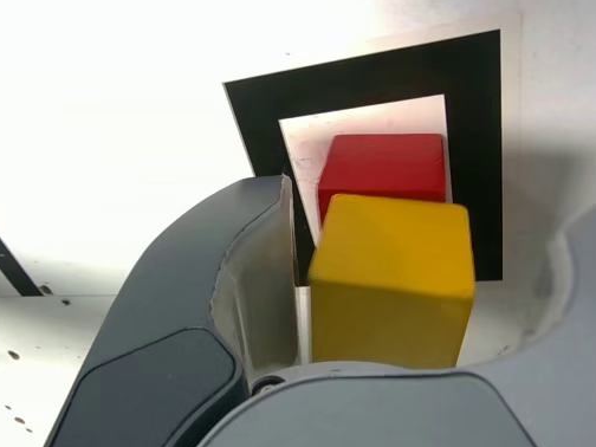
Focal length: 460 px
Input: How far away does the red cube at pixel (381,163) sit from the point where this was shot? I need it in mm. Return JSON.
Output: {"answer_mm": 157}
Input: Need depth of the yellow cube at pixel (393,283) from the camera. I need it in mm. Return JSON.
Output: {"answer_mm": 115}
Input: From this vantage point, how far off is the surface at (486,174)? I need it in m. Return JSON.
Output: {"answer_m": 0.174}
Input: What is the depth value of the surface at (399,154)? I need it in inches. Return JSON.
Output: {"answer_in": 6.3}
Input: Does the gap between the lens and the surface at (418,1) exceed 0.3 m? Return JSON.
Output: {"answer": false}
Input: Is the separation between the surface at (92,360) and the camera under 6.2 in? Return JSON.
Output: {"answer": true}
